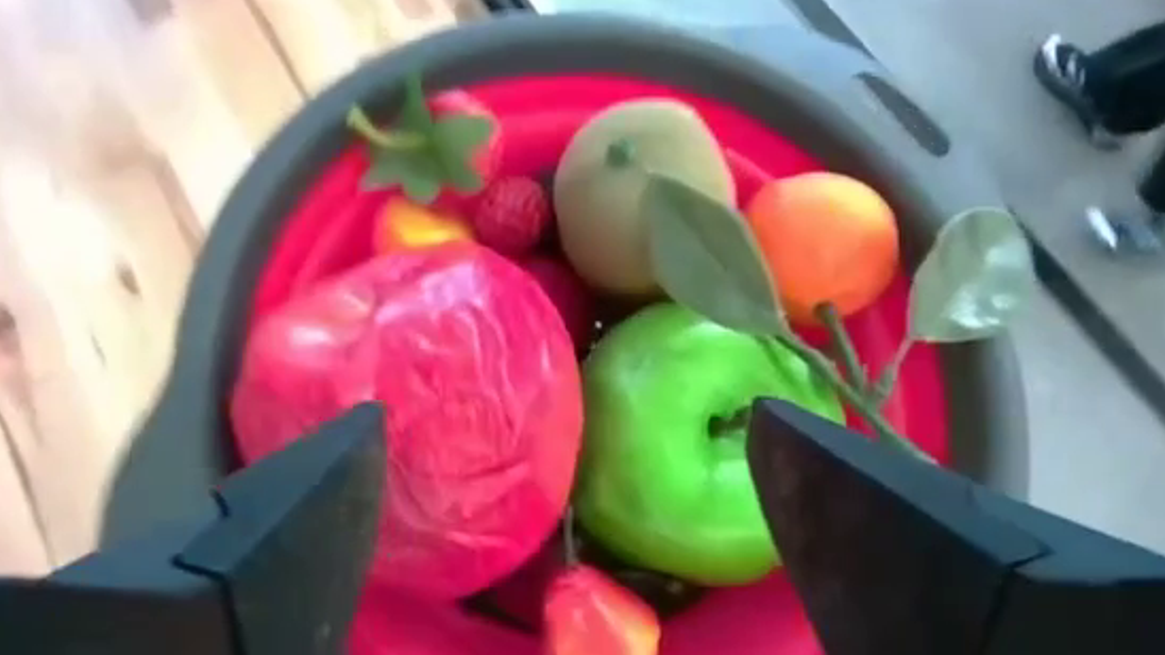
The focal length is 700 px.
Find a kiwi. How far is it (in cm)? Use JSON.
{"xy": [647, 135], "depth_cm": 17.0}
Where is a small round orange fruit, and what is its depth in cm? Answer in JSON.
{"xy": [823, 220], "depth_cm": 17.6}
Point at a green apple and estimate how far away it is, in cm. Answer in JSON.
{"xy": [677, 368], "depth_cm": 16.9}
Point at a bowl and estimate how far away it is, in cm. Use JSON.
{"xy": [804, 109], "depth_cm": 19.6}
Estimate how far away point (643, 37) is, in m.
0.20
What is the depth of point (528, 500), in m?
0.14
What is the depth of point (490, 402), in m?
0.13
